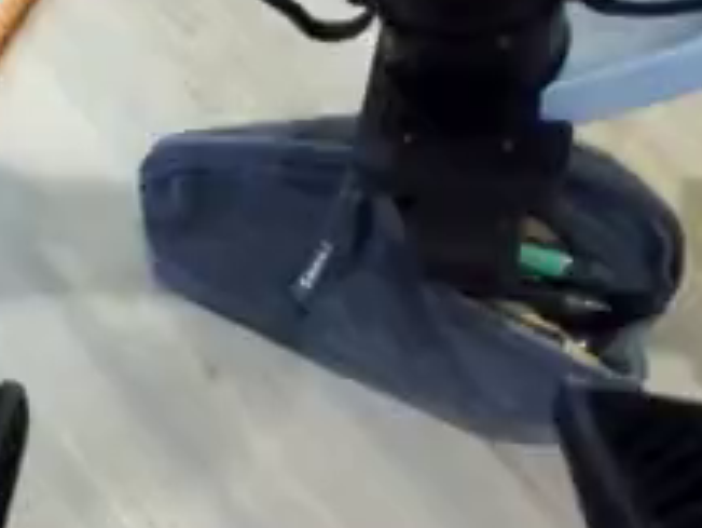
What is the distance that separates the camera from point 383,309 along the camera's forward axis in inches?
19.29

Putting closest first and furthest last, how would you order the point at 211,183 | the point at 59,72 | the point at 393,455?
the point at 211,183 < the point at 393,455 < the point at 59,72

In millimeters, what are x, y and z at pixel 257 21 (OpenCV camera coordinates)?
(-47, -120, 590)

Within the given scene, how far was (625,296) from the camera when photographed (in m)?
0.514

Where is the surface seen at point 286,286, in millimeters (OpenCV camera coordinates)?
(-28, 10, 503)

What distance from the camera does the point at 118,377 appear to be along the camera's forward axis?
52.1 centimetres

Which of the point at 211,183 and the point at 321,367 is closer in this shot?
the point at 211,183

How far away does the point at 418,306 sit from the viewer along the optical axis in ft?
1.592

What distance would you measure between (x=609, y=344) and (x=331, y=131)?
153 mm

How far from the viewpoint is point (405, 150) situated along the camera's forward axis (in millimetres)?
377

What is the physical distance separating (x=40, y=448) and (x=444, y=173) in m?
0.237

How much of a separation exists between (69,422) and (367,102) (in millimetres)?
215

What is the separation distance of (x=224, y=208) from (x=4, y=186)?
0.402 feet

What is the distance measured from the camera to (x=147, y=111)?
1.858 ft

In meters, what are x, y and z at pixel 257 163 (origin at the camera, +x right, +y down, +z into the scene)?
(-0.038, -0.040, 0.475)

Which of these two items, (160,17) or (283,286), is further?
(160,17)

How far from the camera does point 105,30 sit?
579 millimetres

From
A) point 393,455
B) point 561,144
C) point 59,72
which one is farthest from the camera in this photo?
point 59,72

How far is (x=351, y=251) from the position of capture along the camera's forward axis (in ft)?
1.578

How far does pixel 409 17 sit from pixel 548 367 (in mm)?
200

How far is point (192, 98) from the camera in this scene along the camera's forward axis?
571 mm

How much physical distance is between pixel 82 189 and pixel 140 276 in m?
0.052

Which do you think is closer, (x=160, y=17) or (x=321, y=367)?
(x=321, y=367)
